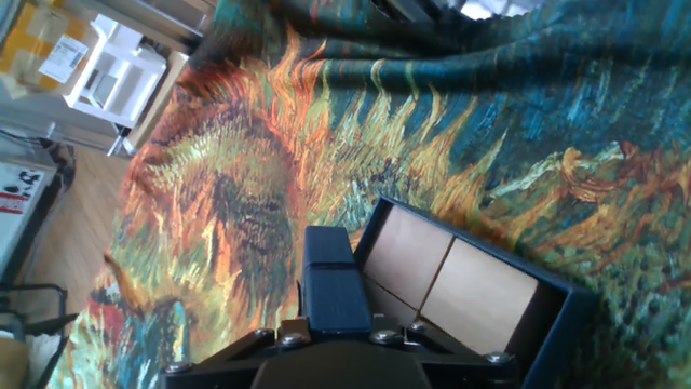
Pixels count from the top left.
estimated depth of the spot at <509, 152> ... 38 cm.
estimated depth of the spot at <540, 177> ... 37 cm.
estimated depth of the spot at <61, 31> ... 139 cm.
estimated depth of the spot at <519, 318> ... 30 cm.
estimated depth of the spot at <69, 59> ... 145 cm.
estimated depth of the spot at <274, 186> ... 53 cm.
